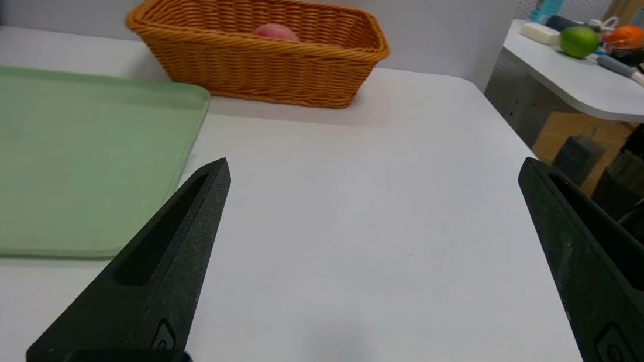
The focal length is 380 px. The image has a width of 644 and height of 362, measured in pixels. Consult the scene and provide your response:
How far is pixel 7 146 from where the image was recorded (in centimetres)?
35.3

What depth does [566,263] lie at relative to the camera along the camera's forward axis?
0.089 metres

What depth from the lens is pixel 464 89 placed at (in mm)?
606

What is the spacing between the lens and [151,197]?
1.058 feet

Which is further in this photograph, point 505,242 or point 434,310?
point 505,242

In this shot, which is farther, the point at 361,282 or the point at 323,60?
the point at 323,60

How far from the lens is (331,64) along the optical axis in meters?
0.429

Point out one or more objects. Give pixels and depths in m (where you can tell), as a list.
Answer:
- pink peach [276,31]
- green tray [51,161]: 0.344 m

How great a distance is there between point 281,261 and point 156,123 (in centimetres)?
22.8

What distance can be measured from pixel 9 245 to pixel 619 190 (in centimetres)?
161.8

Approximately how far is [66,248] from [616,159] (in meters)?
1.603

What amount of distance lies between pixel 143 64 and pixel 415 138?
15.02 inches

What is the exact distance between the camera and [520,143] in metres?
0.481

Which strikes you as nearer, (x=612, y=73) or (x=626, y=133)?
(x=612, y=73)

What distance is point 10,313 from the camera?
0.762ft

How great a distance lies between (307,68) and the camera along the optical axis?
44.0 cm

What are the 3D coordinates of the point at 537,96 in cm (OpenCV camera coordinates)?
(51.7, -20.3, 88.3)

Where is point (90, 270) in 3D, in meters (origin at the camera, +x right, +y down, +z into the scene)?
(-0.157, 0.061, 0.262)
